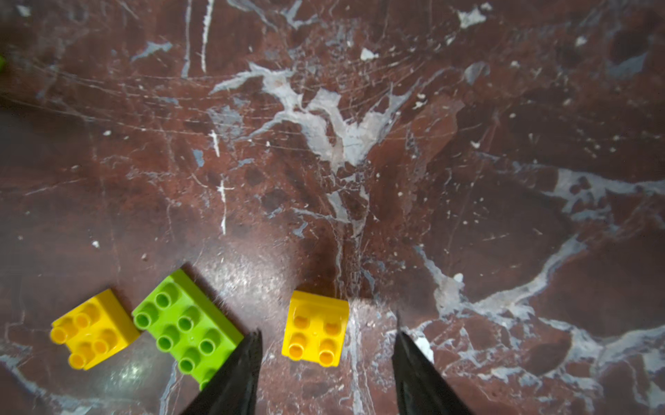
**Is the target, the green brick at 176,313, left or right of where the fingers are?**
left

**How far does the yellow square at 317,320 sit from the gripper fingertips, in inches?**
1 inch

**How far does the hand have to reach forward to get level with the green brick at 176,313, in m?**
0.03 metres

